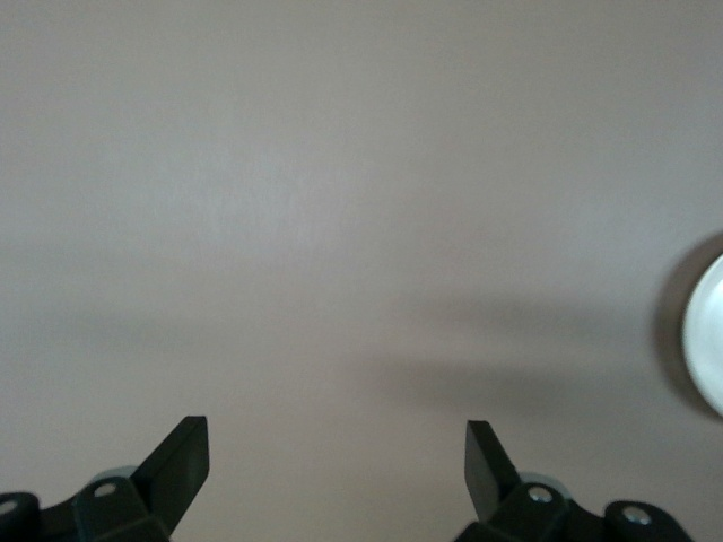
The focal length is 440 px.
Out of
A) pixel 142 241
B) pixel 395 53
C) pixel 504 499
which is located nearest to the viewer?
pixel 504 499

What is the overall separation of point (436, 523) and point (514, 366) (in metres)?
0.181

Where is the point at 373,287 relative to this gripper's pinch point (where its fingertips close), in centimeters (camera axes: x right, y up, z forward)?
(1.9, 5.1, 27.2)

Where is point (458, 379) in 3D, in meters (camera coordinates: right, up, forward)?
(0.093, -0.104, 0.437)

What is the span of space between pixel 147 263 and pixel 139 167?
98 mm

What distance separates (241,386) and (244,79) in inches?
12.17

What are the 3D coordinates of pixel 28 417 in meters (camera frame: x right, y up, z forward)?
(-0.360, -0.152, 0.465)

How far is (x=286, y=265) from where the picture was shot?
0.440m

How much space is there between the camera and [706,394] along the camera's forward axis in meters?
0.402

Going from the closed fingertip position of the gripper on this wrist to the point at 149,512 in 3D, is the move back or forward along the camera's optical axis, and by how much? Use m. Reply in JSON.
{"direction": "back", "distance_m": 0.049}

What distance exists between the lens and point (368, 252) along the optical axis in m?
0.434

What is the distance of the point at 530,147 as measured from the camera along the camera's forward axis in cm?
41.8

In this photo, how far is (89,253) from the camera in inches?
17.73

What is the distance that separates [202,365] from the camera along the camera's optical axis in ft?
1.480

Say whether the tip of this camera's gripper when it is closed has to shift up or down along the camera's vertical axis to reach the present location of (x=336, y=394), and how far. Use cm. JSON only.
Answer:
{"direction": "down", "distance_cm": 5.9}

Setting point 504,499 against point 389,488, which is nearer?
point 504,499

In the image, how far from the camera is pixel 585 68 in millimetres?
411

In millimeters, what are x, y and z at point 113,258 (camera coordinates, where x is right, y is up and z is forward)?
(-260, 18, 449)

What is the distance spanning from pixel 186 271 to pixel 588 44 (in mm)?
448

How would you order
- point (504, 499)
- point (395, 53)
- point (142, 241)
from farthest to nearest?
point (142, 241) > point (395, 53) > point (504, 499)

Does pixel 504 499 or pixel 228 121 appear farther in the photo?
pixel 228 121

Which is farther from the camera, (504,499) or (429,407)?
(429,407)

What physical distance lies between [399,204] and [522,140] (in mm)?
133

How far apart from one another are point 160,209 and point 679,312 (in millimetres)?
523

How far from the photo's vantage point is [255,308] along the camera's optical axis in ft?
1.458

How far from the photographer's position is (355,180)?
1.412 feet

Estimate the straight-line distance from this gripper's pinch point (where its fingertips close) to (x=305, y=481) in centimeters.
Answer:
32.9
